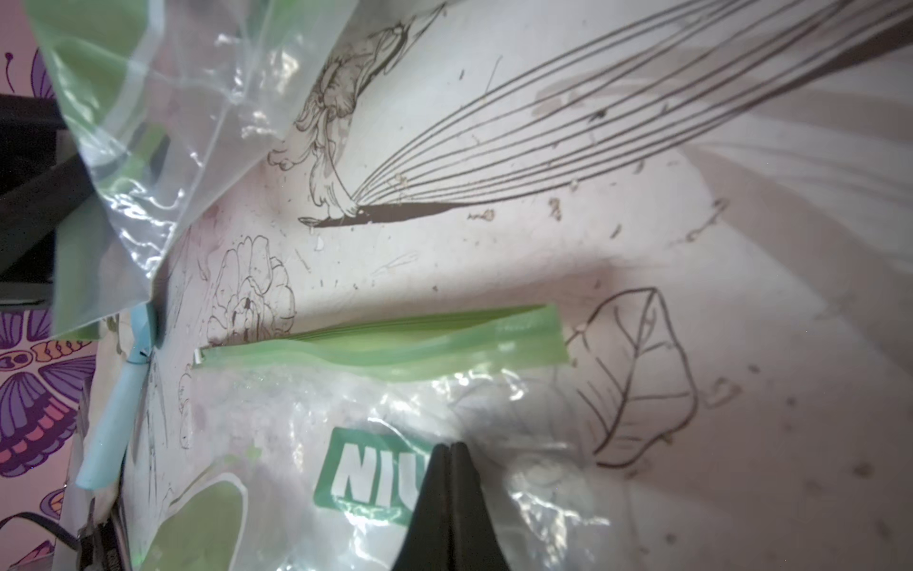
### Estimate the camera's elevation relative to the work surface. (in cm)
8.8 cm.

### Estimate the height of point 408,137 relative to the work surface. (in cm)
0.0 cm.

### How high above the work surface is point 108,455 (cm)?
1.9 cm.

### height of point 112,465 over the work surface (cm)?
1.6 cm.

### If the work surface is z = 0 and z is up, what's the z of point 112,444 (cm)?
1.8 cm.

